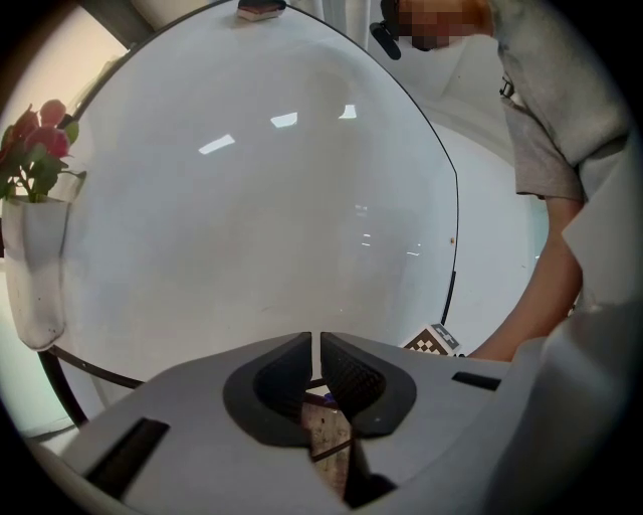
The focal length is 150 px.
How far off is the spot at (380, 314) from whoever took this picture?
Maybe 30.4 centimeters.
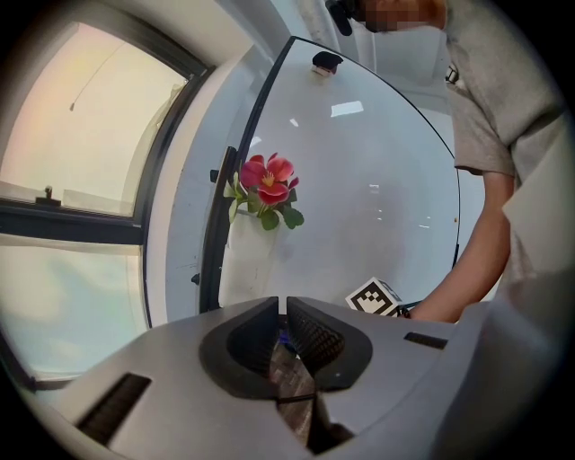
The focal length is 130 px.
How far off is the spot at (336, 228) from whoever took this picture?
Maybe 28.4 centimeters.
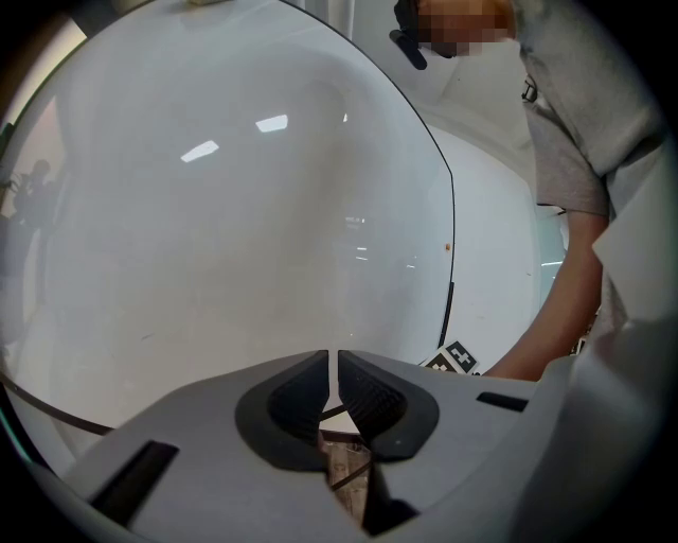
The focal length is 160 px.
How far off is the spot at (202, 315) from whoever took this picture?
Maybe 12.0 centimeters.
